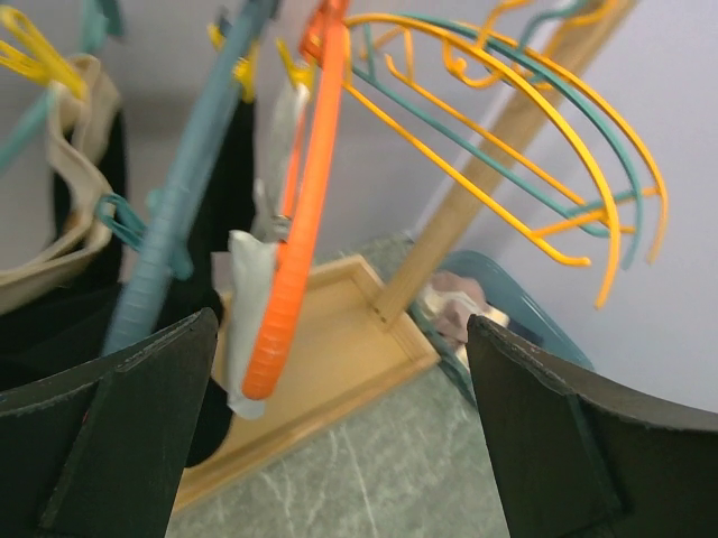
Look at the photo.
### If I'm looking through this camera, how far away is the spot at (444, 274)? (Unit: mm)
About 829 millimeters.

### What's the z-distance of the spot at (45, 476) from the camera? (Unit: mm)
About 70 millimeters.

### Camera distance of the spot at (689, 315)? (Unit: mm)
About 661 millimeters.

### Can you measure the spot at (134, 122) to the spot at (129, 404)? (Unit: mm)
About 400 millimeters.

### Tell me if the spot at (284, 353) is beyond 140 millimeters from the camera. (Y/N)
Y.

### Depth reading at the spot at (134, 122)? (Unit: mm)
About 417 millimeters.

